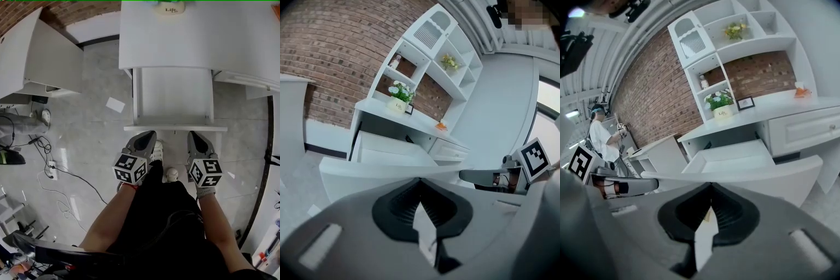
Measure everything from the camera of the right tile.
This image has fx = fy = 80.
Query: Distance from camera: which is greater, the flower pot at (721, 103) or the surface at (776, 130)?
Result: the flower pot at (721, 103)
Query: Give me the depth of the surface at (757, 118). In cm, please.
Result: 23.2 cm
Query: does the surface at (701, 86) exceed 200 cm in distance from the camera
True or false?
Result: false
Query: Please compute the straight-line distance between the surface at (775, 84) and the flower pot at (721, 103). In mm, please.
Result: 722 mm
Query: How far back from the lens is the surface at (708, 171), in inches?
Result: 15.6 in
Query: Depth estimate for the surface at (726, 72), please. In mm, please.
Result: 696 mm
